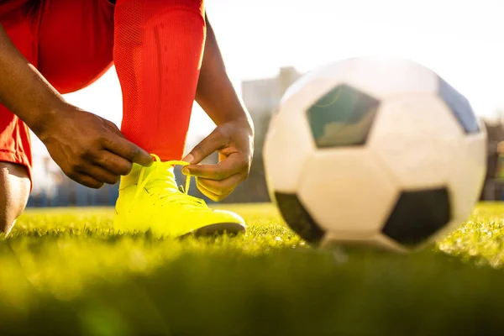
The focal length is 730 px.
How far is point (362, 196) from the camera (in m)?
0.783
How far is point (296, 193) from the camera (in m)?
0.823
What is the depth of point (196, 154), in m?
1.024
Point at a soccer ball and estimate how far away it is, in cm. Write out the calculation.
Location: (374, 154)
Opposite edges: (263, 151), (485, 160)
Span in pixels = sqrt((485 - 263)^2 + (160 - 151)^2) = 222 px
Physical span ≈ 24.2 cm
Depth = focal length * physical span / span in pixels = 730 * 24.2 / 222 = 79.6 cm
